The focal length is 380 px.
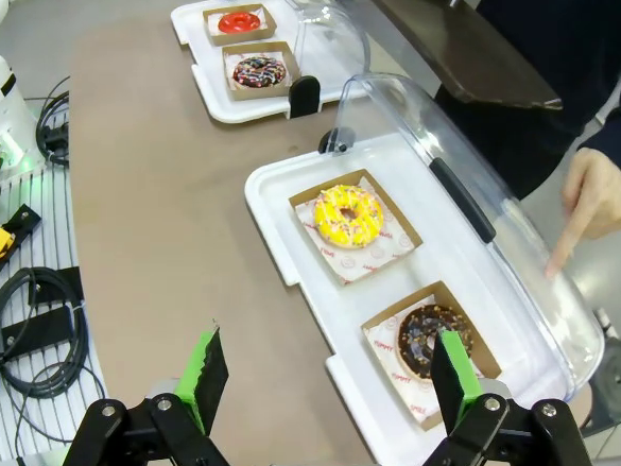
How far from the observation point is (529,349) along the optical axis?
458 millimetres

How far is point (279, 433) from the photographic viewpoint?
0.389 meters

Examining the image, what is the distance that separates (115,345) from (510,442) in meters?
0.448

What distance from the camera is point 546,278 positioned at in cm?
31.2

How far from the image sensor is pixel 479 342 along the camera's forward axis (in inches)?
16.90

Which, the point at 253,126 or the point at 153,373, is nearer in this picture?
the point at 153,373

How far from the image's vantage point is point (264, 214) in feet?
1.639

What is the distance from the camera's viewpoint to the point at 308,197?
523mm

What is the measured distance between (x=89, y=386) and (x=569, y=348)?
0.640 metres

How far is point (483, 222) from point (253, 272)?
0.951ft

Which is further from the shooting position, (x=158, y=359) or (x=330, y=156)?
(x=330, y=156)

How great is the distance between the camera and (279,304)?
1.537ft

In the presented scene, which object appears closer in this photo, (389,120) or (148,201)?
(389,120)

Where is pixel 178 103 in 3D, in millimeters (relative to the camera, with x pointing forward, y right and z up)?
(628, -234, 229)

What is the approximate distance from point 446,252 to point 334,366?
0.235m

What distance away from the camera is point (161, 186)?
21.15 inches

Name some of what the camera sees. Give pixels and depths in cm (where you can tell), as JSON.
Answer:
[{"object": "yellow donut", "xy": [348, 213], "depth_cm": 51.7}, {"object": "chocolate donut", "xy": [431, 333]}]

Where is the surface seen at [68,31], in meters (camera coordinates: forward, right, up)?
(2.060, -1.716, 1.417)
